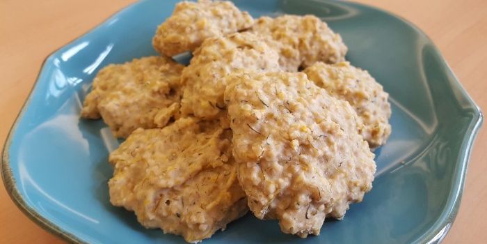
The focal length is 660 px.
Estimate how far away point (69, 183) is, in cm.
28.3
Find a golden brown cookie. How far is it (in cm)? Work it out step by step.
Location: (296, 150)
Opposite edges: (247, 72), (339, 218)
Span in the image = √((339 − 247)² + (218 − 72)²) = 173 px
True span ≈ 6.8 cm
Depth = focal length × true span / span in the image = 660 × 6.8 / 173 = 25.9 cm
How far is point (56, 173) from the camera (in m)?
0.284
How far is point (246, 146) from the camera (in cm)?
25.2
